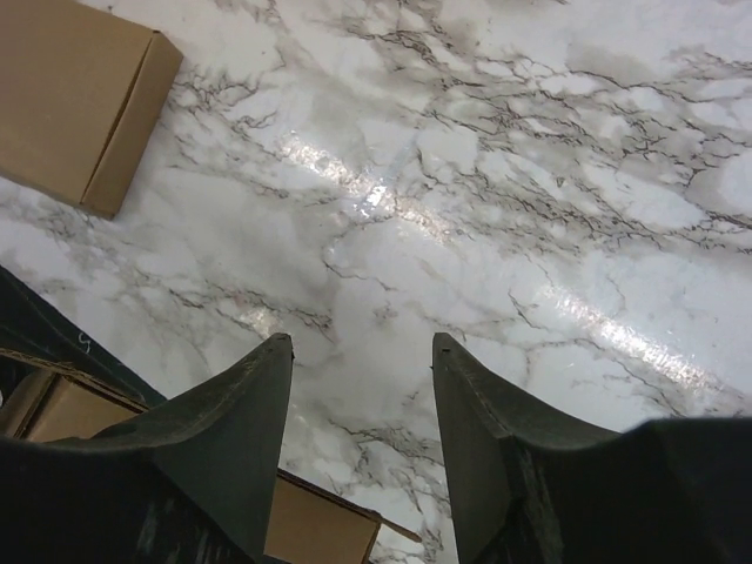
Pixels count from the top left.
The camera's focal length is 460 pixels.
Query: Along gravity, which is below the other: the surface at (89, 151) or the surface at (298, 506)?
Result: The surface at (89, 151) is lower.
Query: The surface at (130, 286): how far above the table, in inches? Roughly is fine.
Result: Its height is 0 inches.
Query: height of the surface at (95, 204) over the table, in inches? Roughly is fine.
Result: Its height is 1 inch.
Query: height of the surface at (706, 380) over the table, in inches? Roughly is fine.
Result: It's 0 inches up.
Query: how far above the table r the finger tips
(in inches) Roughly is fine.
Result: The drop is 6 inches.
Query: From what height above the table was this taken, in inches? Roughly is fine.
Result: It's 12 inches up.
